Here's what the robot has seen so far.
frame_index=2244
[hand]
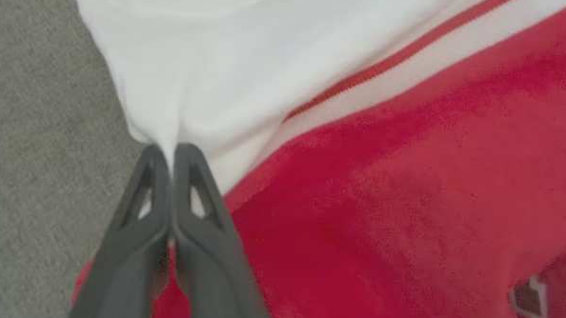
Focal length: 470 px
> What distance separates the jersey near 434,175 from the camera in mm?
Approx. 129 millimeters
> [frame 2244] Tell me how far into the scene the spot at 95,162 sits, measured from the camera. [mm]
Approx. 148 millimeters
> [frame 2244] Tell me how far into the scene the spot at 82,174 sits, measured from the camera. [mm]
Approx. 146 millimeters
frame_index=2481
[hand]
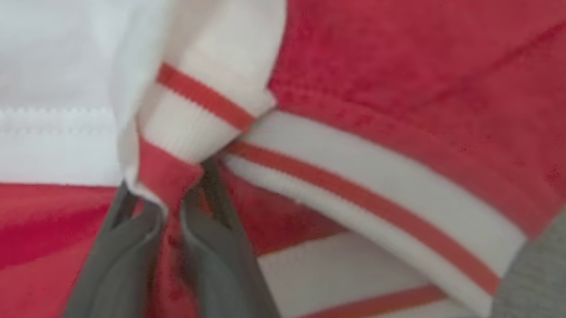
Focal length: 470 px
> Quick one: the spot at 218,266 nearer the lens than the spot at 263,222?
Yes
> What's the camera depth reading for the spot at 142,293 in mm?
Approx. 67 millimeters
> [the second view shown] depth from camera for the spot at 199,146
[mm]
Approx. 84 millimeters
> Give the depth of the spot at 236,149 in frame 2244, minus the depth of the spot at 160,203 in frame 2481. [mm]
33 millimeters
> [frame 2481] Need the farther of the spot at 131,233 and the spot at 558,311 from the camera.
The spot at 558,311
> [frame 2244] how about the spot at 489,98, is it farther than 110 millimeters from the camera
Yes
